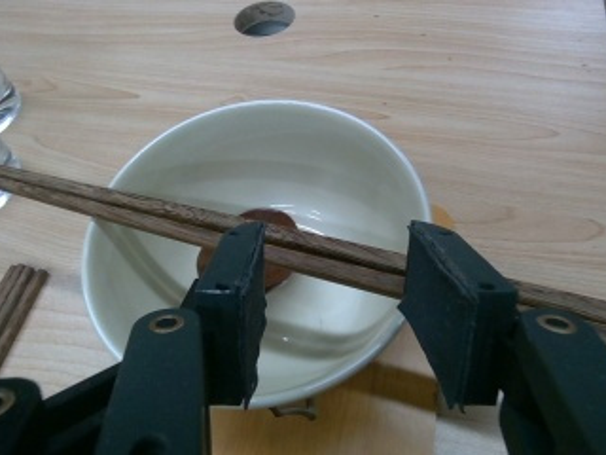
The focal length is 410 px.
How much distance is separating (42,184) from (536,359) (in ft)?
0.546

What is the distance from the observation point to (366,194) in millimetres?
175

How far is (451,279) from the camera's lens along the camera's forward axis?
0.253 ft

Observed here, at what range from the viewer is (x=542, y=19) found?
0.969 feet

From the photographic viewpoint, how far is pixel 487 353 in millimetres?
72

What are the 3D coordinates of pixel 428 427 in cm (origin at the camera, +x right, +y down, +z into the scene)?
(5.0, 7.9, 16.2)

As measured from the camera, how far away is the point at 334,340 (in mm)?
187

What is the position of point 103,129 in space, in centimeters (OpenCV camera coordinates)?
(-13.6, -6.7, 27.9)

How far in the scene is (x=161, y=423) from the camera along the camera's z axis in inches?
1.92

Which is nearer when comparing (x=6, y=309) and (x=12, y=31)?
(x=6, y=309)

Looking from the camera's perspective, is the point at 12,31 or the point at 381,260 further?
the point at 12,31

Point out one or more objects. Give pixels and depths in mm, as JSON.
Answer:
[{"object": "small bowl", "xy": [186, 171], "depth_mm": 180}]

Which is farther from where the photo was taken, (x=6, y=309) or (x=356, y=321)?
(x=6, y=309)

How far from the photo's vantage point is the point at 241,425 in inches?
6.65

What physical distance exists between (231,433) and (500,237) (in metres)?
0.156

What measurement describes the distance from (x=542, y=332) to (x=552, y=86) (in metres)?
0.252

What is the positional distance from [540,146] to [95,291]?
0.237m

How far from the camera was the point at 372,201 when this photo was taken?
173 millimetres
